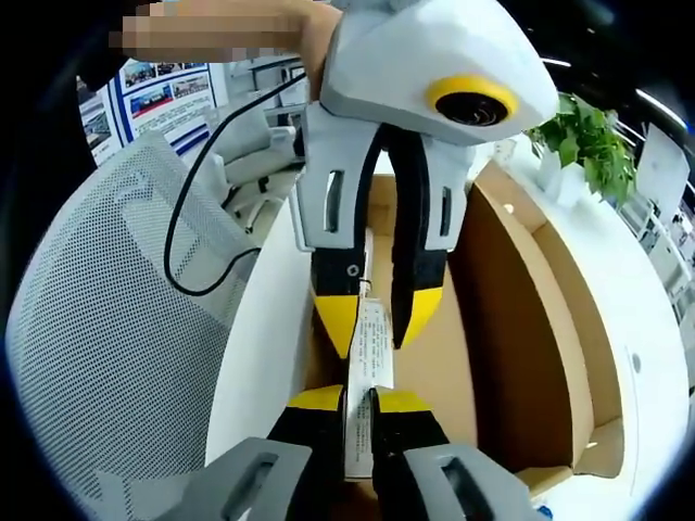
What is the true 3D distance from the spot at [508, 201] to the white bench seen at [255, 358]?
About 351 millimetres.

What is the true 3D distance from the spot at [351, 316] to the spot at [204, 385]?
About 217 millimetres.

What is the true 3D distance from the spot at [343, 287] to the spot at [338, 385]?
About 51 millimetres.

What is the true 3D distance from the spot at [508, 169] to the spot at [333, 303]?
About 660 millimetres.

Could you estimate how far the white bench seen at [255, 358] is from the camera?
197 millimetres from the camera.

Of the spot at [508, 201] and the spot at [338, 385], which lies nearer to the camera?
Pretty sure it's the spot at [338, 385].

